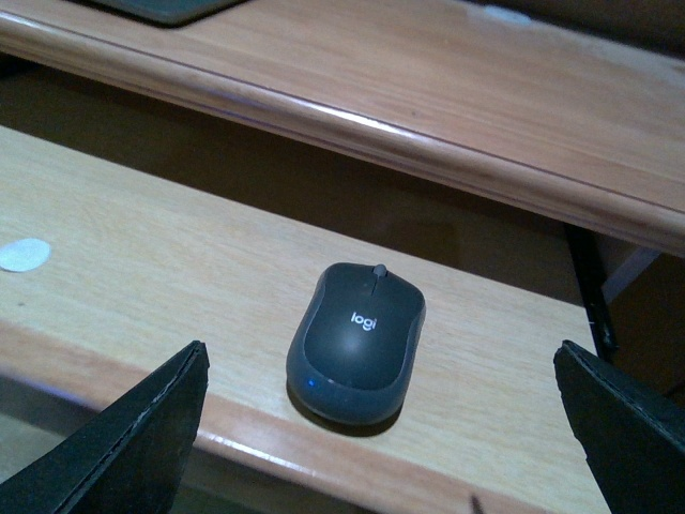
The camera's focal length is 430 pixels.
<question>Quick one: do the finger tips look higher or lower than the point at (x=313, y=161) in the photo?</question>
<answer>lower</answer>
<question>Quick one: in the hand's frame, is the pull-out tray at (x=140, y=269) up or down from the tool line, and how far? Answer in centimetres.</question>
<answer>5.0 centimeters down</answer>
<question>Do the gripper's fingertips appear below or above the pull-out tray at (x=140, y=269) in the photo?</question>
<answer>below</answer>
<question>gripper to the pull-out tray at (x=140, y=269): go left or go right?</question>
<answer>left</answer>
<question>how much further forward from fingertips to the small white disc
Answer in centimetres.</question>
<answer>about 11.9 centimeters</answer>
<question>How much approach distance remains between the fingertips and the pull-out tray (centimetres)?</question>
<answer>about 12.4 centimeters</answer>
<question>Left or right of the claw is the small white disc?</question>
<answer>left</answer>
